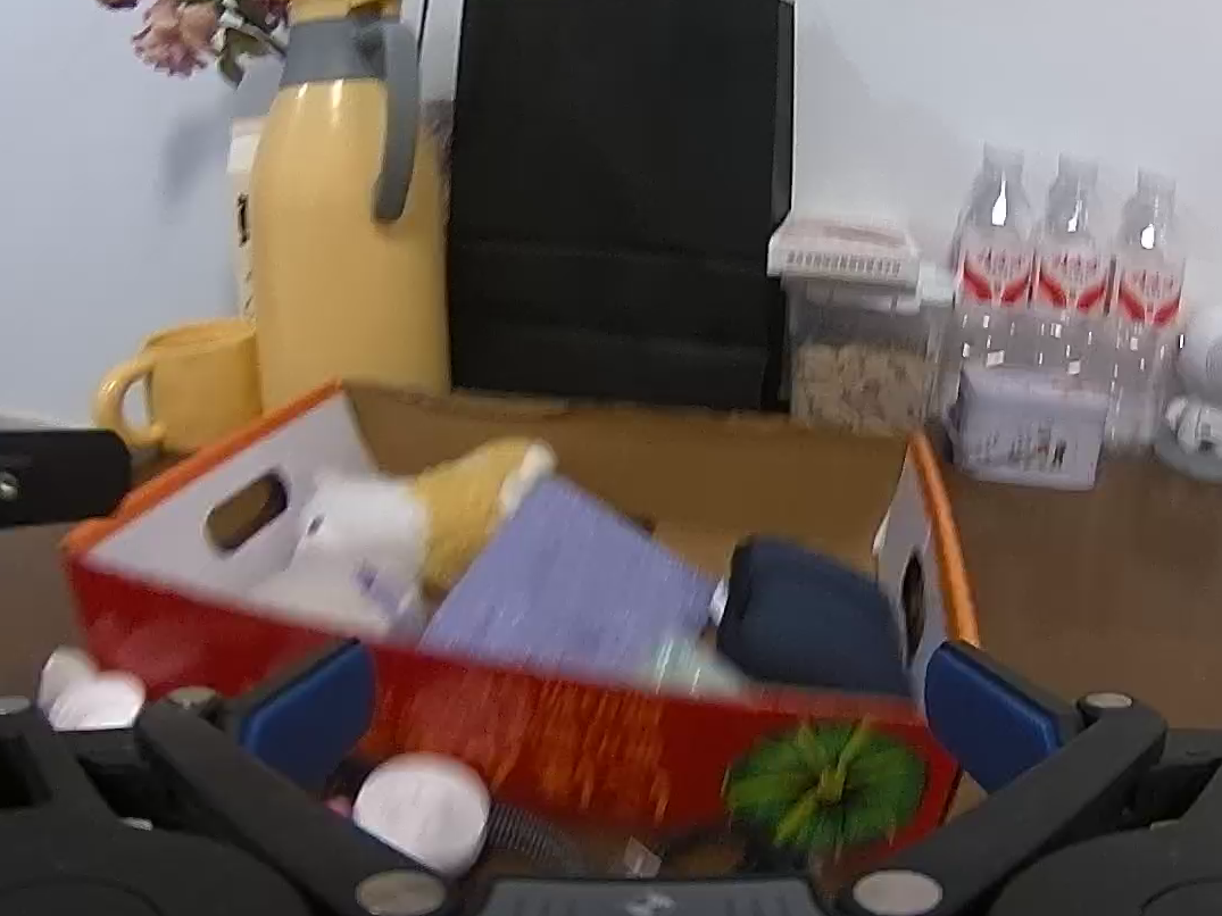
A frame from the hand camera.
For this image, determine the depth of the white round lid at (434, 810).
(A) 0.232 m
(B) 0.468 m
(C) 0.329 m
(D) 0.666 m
A

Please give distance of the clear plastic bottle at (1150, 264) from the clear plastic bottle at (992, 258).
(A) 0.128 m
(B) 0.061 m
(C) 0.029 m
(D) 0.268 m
A

